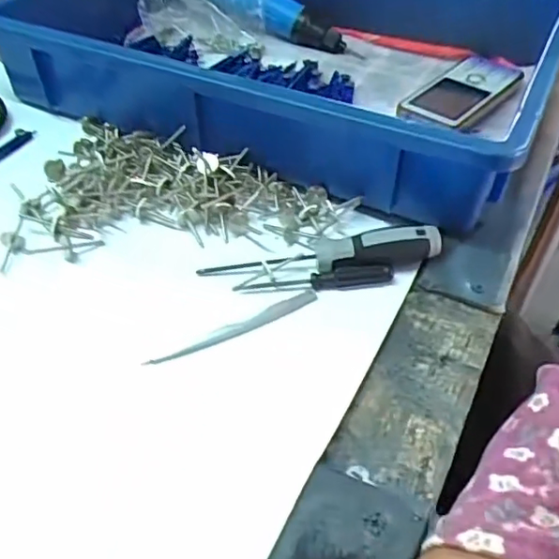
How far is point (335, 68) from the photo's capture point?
0.573 m

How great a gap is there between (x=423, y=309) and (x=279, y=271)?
0.090 m

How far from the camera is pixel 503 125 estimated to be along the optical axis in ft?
1.597

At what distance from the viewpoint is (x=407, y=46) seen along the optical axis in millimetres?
596

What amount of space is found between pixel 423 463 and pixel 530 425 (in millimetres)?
62

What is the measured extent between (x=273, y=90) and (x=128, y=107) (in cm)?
15.3

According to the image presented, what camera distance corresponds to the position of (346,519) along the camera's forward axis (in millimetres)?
247

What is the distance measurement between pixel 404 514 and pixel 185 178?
0.832 feet

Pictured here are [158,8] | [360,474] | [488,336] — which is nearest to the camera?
[360,474]

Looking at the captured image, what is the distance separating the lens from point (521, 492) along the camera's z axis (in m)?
0.202

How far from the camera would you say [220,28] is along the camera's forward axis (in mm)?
617

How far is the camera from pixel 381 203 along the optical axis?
0.411 m

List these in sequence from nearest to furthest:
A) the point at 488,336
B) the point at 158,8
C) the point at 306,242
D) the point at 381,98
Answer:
1. the point at 488,336
2. the point at 306,242
3. the point at 381,98
4. the point at 158,8

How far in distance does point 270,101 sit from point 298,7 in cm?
28.4

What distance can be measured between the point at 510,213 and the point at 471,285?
8.8 cm

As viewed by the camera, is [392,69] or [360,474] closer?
[360,474]

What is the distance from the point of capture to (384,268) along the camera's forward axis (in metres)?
0.363

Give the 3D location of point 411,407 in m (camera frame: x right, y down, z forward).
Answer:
(0.067, 0.065, 0.302)

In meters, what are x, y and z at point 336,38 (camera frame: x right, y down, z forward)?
(0.057, -0.242, 0.599)

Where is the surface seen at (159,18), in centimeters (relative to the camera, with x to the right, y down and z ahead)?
(-12.3, -26.8, 61.2)

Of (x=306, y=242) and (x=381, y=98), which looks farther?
(x=381, y=98)

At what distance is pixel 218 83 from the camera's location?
39.6 centimetres

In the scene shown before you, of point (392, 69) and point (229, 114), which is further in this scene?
point (392, 69)
